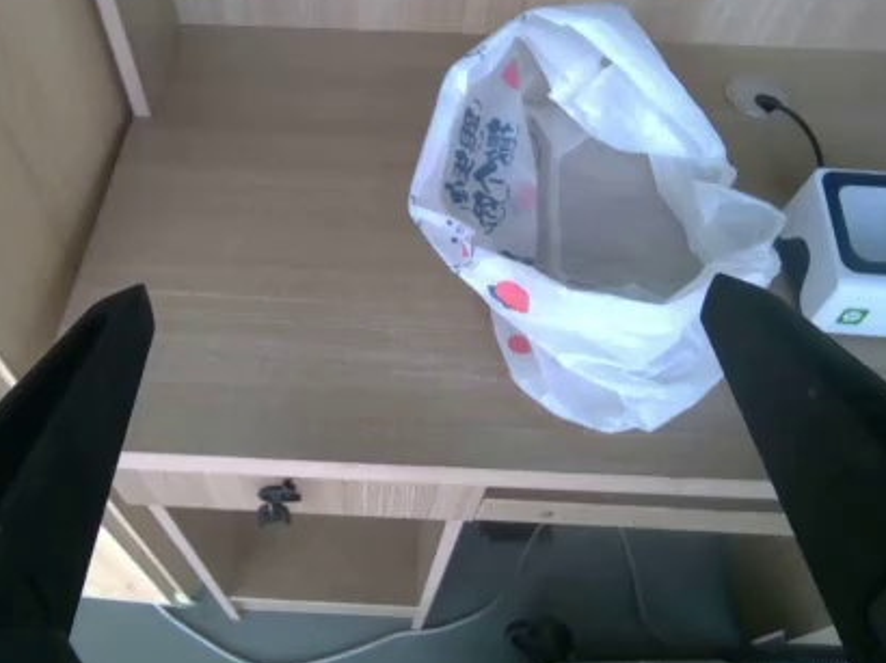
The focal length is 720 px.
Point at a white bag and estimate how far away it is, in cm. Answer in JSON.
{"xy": [582, 214], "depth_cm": 58.8}
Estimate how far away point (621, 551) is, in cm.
115.0
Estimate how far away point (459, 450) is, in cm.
47.5
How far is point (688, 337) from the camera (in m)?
0.439
